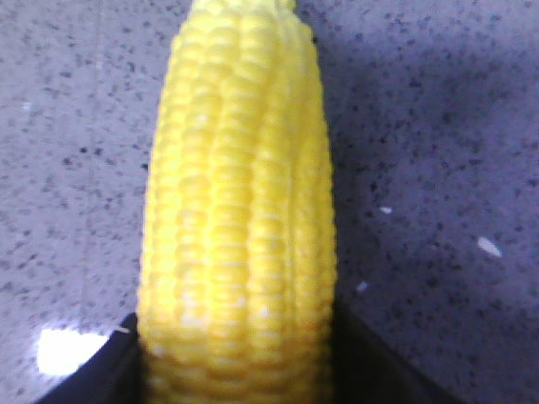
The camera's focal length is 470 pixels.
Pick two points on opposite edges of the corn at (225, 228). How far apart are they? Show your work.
Actual size ≈ 4.4 cm
Edges: (144, 229), (333, 228)
Apparent size = √((333 − 144)² + (229 − 228)²) = 189 px
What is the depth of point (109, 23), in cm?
16.2
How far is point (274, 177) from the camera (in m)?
0.098
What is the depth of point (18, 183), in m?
0.163
